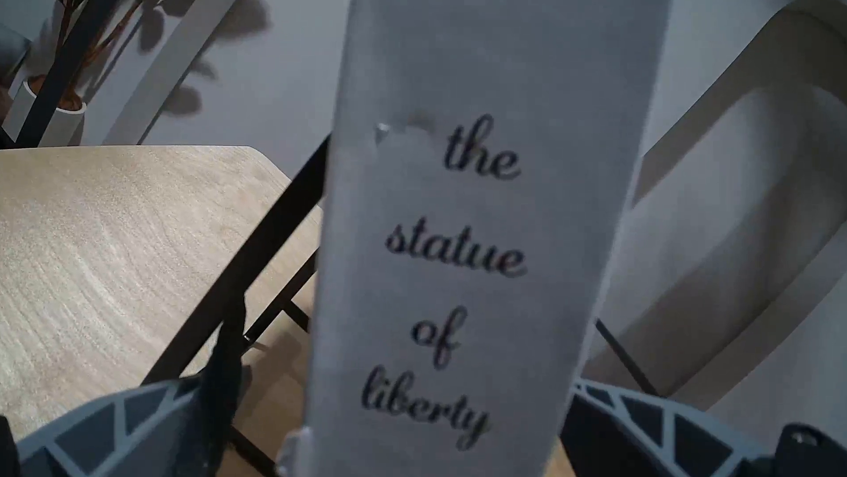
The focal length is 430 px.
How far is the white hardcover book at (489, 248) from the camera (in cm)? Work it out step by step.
Actual size ≈ 4.0 cm
Opposite edges: (323, 221), (605, 267)
Size in pixels = √((605 − 323)² + (267 − 221)²) = 286 px
Depth = focal length × actual size / size in pixels = 430 × 4.0 / 286 = 6.0 cm
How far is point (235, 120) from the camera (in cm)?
149.2
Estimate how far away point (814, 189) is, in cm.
127.0
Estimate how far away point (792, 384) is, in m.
1.228
